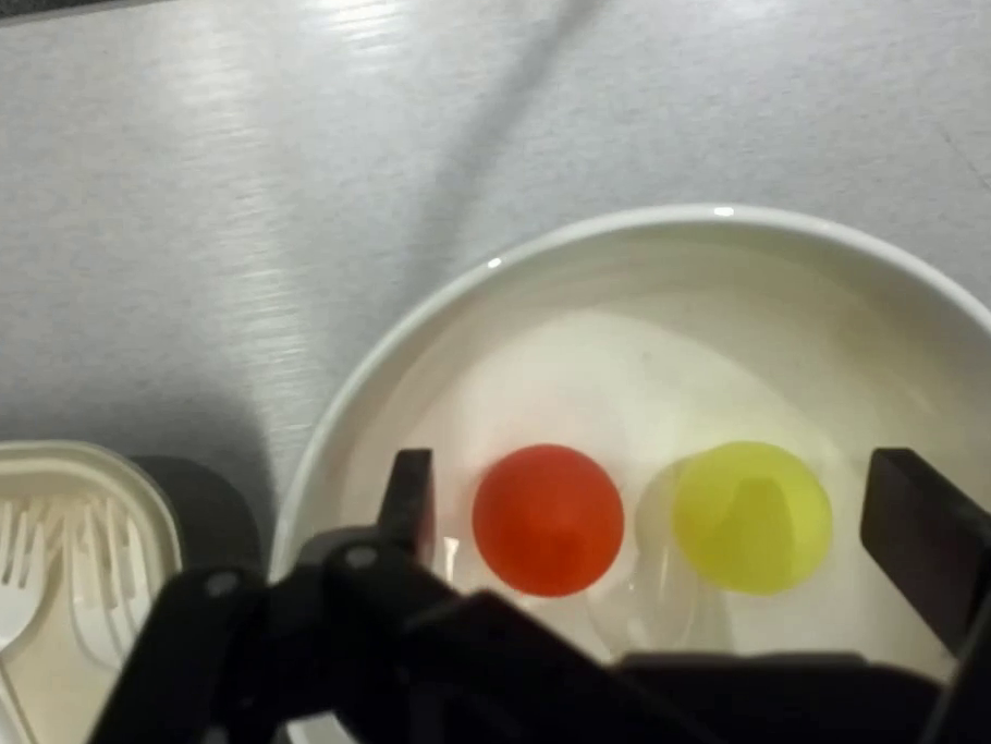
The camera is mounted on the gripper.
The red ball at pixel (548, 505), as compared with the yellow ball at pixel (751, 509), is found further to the left in the image.
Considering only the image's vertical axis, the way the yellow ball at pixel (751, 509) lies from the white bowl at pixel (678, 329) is down.
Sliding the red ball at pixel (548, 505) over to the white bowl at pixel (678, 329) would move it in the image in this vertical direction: up.
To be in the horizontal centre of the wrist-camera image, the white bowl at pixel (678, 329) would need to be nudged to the left.
